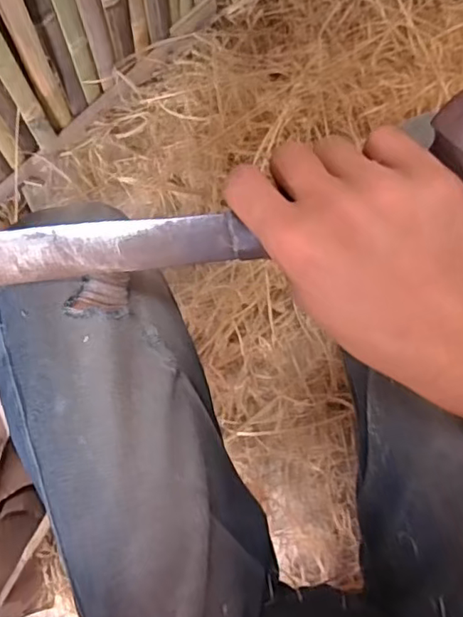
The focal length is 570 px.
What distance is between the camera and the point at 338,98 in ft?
2.605

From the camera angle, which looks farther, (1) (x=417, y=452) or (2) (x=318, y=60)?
(2) (x=318, y=60)

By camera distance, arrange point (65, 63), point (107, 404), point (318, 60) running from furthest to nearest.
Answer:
1. point (318, 60)
2. point (65, 63)
3. point (107, 404)

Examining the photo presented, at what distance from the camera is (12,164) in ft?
2.401

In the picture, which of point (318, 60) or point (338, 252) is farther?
point (318, 60)

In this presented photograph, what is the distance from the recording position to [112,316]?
0.350 meters

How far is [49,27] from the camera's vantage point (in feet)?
2.038

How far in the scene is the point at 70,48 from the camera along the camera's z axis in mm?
677

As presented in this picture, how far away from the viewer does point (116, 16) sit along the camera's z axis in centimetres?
68.7

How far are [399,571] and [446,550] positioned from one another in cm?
6.3

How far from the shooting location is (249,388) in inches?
29.84

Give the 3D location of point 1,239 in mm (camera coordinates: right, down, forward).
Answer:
(-136, -41, 325)

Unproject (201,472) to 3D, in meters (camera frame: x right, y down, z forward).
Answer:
(-0.021, 0.107, 0.379)

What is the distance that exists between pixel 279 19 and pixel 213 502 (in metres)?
0.751

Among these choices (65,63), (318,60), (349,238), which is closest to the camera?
(349,238)

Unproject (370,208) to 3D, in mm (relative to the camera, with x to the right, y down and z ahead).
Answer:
(60, -44, 256)

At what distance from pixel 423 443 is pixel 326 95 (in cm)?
58.1

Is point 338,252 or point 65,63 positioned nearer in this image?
point 338,252

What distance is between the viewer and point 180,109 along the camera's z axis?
821 mm

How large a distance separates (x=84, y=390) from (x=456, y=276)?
0.710ft

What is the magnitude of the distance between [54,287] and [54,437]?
94 millimetres

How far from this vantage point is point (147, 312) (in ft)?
1.211

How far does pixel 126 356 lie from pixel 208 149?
1.567 ft
